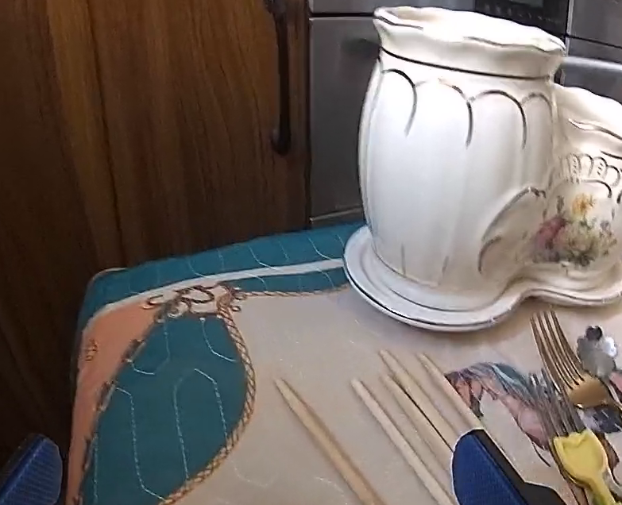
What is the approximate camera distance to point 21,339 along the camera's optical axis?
0.425m

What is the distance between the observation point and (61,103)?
1.134 ft

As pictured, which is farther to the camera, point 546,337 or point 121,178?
point 121,178

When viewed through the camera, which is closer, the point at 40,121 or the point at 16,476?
the point at 16,476

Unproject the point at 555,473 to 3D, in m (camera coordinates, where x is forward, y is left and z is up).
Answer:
(0.178, -0.110, -0.091)

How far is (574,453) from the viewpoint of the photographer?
0.180m

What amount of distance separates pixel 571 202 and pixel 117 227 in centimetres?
36.8

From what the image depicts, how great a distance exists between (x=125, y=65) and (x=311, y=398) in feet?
0.989

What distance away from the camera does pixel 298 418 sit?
0.202 metres

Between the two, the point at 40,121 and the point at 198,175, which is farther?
the point at 198,175

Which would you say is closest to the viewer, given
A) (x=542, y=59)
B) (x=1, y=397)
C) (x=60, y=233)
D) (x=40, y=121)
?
(x=542, y=59)

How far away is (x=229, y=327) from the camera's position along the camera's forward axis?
244 millimetres

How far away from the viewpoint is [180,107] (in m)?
0.397

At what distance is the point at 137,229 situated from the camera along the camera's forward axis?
0.434 m

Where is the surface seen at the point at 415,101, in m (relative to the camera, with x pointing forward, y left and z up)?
(0.189, -0.043, 0.061)

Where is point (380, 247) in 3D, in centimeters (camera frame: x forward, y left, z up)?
(24.2, -3.4, 0.3)

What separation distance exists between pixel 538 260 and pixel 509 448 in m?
0.101

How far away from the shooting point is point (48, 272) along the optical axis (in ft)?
1.343

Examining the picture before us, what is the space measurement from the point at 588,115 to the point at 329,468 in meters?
0.243

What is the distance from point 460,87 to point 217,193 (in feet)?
1.029

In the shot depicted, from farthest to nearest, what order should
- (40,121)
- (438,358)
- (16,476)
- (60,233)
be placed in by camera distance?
1. (60,233)
2. (40,121)
3. (438,358)
4. (16,476)

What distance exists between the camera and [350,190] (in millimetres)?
527

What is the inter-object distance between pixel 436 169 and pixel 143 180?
0.299 meters
